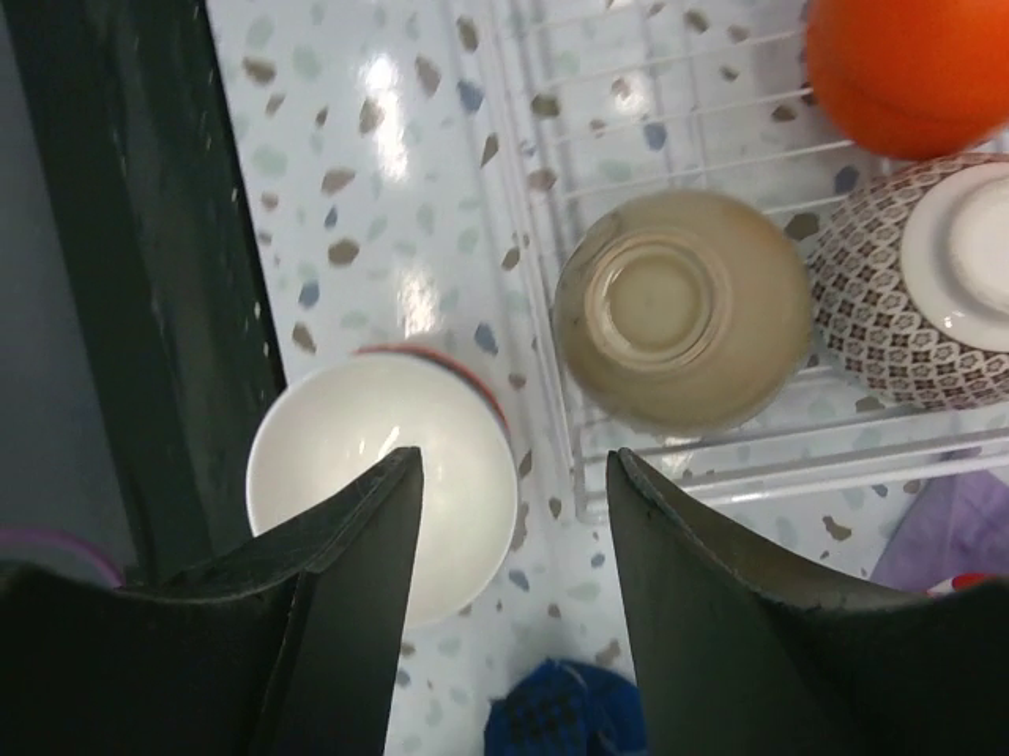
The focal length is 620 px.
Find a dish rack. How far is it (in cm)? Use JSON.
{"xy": [621, 98], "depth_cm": 33.6}
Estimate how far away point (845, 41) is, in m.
0.252
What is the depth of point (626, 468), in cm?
12.7
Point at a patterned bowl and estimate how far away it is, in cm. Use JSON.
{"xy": [908, 271], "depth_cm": 23.9}
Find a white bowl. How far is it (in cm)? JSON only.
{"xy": [338, 421], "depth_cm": 28.3}
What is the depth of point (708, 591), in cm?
7.1
